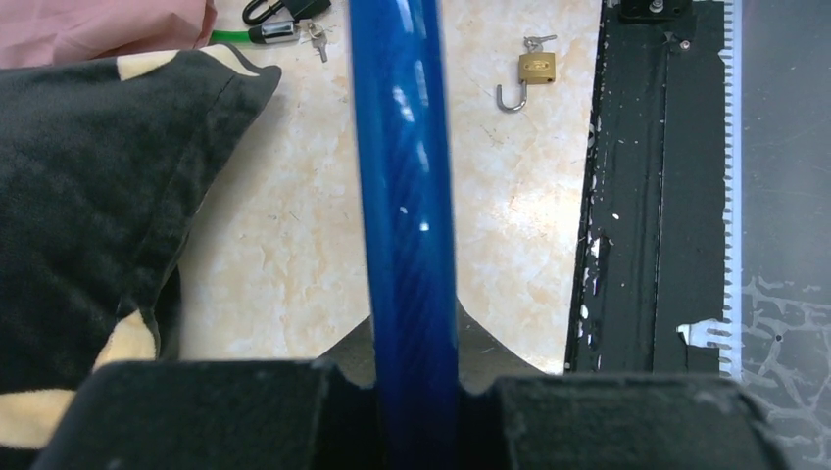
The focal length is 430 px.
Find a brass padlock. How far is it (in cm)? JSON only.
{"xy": [535, 61], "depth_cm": 44.2}
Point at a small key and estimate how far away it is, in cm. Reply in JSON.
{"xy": [318, 33], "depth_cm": 51.1}
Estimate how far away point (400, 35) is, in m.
0.061
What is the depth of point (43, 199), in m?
0.299
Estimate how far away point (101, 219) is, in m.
0.320
